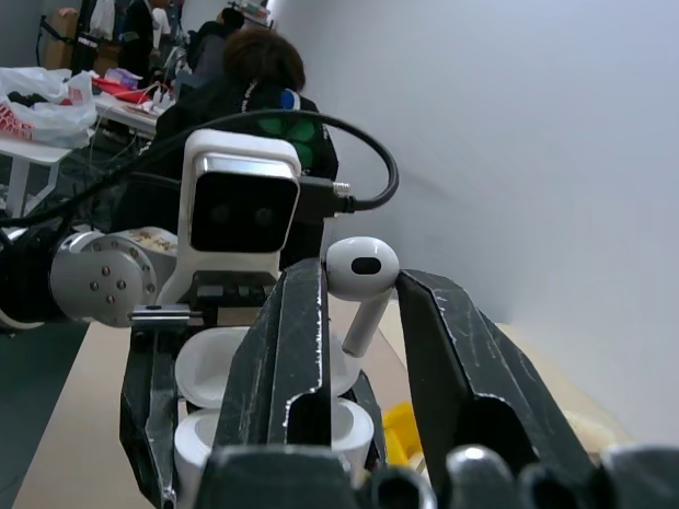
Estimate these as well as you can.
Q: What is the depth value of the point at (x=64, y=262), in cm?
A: 24.9 cm.
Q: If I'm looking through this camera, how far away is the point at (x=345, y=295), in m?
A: 0.107 m.
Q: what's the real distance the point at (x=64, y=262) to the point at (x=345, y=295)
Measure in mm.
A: 216 mm.
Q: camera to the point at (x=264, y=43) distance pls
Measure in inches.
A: 38.5 in.
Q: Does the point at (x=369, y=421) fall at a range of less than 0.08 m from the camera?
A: No.
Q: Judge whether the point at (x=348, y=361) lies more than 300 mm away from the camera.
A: No.
